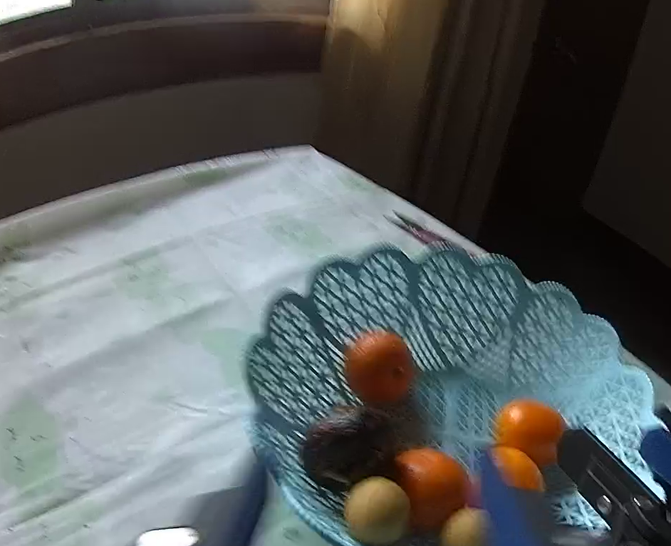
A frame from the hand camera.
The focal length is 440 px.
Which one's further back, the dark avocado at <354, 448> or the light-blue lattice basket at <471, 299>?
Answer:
the light-blue lattice basket
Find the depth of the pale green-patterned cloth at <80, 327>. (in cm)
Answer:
26cm
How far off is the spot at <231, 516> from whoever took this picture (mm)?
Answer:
79mm
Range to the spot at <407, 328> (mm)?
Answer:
267mm
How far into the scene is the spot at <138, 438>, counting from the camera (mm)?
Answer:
204mm
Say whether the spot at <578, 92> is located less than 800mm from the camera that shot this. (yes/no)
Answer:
no
